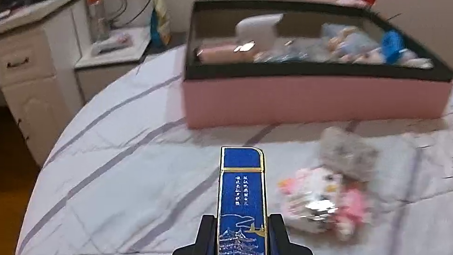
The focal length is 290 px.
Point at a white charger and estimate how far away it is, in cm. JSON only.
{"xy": [259, 32], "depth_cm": 31.9}
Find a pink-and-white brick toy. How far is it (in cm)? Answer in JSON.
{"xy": [320, 202], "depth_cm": 16.0}
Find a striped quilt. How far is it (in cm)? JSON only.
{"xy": [133, 178], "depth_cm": 19.6}
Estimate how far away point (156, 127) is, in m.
0.242
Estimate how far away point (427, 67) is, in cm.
23.3
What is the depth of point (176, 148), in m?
0.222
